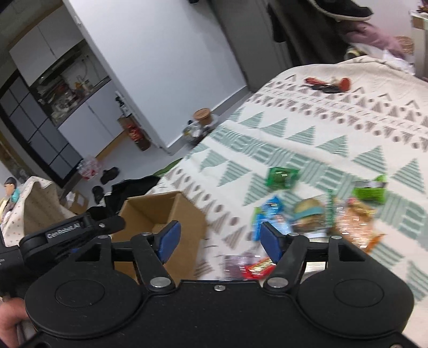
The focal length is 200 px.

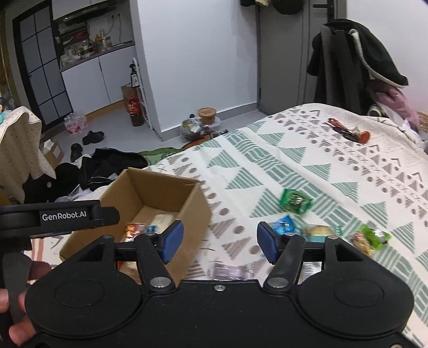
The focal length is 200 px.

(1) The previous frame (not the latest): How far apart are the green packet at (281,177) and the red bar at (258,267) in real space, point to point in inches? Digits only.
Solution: 6
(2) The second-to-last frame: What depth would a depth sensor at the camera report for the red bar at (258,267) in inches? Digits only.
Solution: 10
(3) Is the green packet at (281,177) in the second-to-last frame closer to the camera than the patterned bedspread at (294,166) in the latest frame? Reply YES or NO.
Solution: YES.
